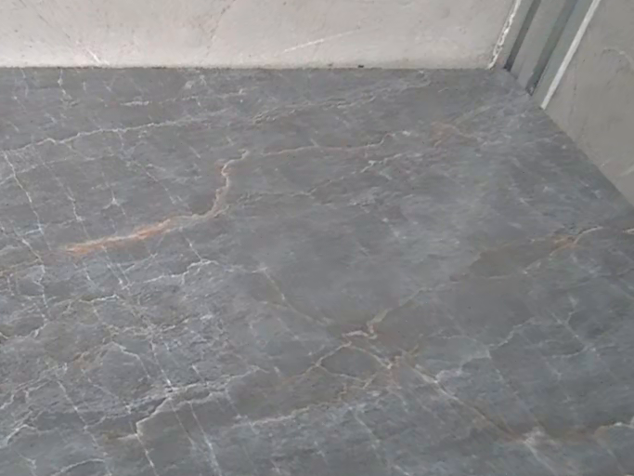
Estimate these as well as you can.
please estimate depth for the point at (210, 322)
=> About 25.2 centimetres.
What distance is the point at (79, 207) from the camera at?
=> Roughly 28.9 centimetres from the viewpoint.
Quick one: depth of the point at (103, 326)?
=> 23.7 centimetres or so.
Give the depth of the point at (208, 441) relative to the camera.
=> Looks like 20.9 centimetres.
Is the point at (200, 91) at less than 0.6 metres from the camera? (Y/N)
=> Y
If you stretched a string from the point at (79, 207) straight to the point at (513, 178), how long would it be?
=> I get 23.7 centimetres.
